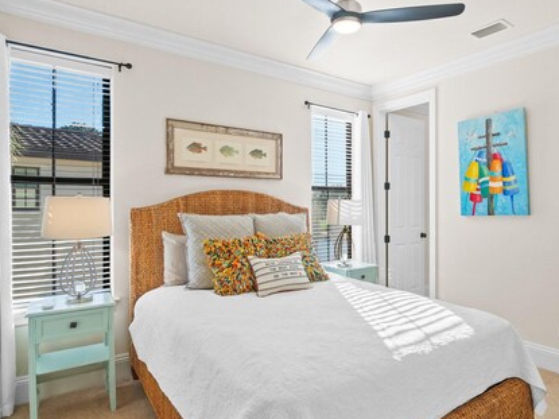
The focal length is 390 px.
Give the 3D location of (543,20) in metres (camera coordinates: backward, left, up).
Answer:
(-2.77, -2.00, 1.43)

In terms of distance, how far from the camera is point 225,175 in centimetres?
358

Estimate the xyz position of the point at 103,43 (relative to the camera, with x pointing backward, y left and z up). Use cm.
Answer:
(-310, 132, 126)

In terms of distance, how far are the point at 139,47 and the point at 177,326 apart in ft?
7.50

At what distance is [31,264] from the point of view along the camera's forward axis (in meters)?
2.89

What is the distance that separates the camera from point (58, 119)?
2995mm

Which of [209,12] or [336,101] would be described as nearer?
[209,12]

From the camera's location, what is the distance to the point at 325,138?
4.37 m

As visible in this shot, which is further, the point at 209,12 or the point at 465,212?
the point at 465,212

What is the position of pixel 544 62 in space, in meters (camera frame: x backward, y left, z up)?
(-2.99, -2.18, 1.20)

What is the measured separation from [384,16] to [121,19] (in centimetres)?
203

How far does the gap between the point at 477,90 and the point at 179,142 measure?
2.74 m

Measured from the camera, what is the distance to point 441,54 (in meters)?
3.48

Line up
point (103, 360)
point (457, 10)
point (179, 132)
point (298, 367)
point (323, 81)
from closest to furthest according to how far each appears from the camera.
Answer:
point (298, 367) → point (457, 10) → point (103, 360) → point (179, 132) → point (323, 81)

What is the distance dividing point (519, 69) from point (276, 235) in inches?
99.0

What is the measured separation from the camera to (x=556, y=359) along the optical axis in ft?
9.51

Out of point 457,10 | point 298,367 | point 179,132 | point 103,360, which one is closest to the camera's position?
point 298,367

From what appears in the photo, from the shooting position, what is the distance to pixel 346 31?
7.32 feet

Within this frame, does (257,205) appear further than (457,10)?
Yes

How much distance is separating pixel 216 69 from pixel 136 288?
1983 mm

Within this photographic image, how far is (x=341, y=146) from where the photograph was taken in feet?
14.8

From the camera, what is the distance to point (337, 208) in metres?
3.88

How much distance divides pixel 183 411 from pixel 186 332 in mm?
382
